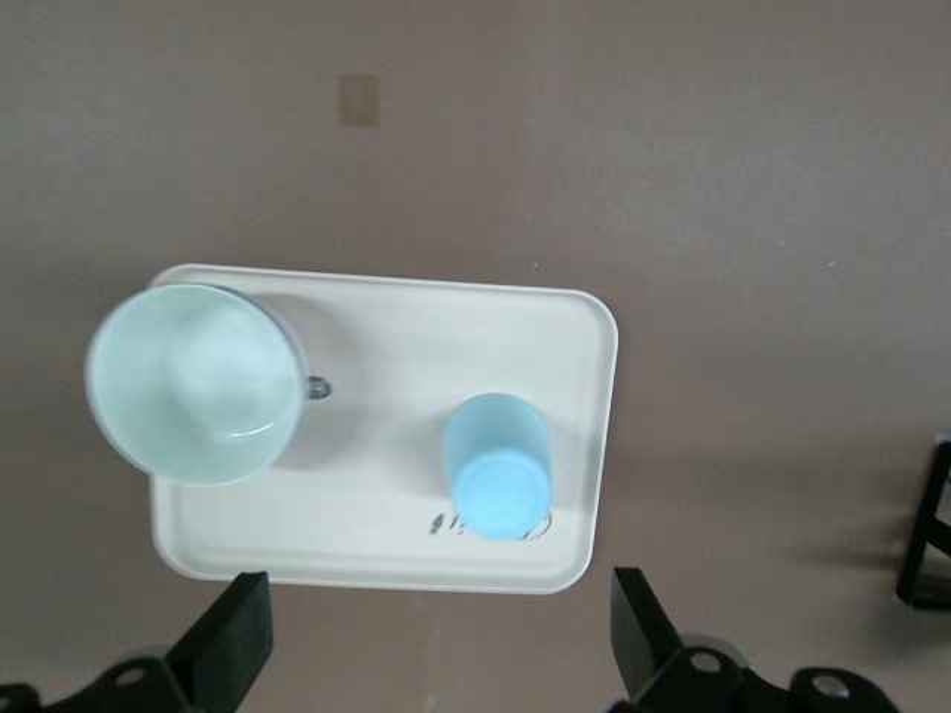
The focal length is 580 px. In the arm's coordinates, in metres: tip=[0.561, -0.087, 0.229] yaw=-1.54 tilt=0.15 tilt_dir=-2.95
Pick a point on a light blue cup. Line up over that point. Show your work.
Light blue cup: at (497, 459)
Spot straight below the gripper: (456, 377)
Offset right in the image: about 0.022 m
Offset up in the image: about -0.027 m
Image right, in the arm's axes = (cos(yaw), sin(yaw)) = (cos(-1.54), sin(-1.54)) = (0.031, -1.000)
Image up, in the arm's axes = (-sin(yaw), cos(yaw)) = (1.000, 0.031)
Move = offset right * image right + offset up * image up = 0.022 * (0.031, -1.000) + (-0.027) * (1.000, 0.031) = (-0.026, -0.023) m
Goal = tip + move = (0.561, -0.087) + (-0.026, -0.023) = (0.535, -0.110) m
Length of the move = sqrt((-0.026)^2 + (-0.023)^2) = 0.035 m
Already lined up (within 0.02 m)? 0.035 >= 0.02, so no
